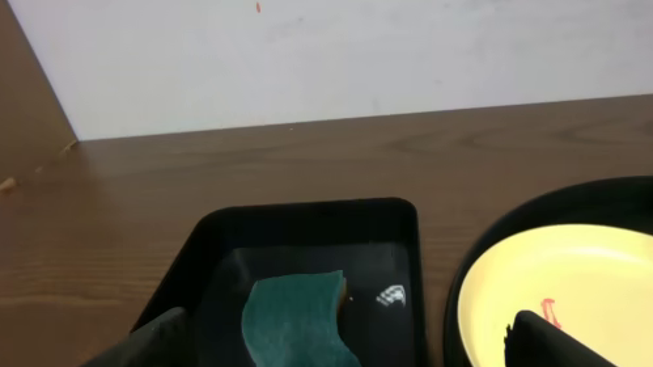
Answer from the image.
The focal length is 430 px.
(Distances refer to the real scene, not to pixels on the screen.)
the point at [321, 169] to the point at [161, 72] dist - 28.6 centimetres
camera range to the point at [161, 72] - 60.7 centimetres
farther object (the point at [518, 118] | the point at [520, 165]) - the point at [518, 118]
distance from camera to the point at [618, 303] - 27.1 centimetres
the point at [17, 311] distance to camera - 37.4 centimetres
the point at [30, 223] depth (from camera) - 50.0 centimetres
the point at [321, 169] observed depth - 49.7 centimetres
